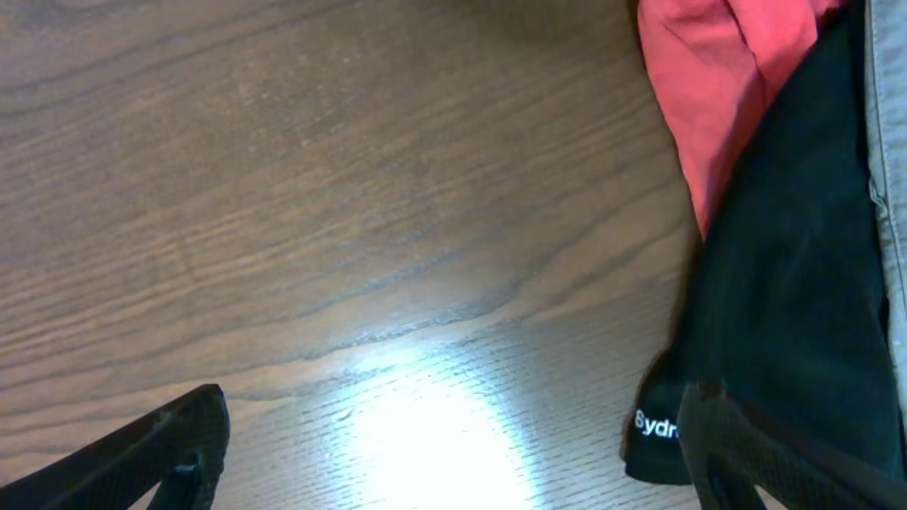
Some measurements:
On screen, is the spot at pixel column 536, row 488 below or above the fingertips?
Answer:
below
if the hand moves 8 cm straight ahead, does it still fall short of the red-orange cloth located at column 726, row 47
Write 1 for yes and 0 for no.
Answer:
1
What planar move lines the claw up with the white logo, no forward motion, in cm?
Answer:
11.6 right; 12.0 down
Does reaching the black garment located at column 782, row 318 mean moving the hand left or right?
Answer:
right
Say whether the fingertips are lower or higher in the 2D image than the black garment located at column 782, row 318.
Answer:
lower
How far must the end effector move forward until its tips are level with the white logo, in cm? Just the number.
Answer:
11.7
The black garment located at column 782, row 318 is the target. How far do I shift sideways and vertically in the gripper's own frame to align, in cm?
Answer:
16.9 right; 5.5 down
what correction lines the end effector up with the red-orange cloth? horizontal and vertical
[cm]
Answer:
13.4 right; 7.0 up
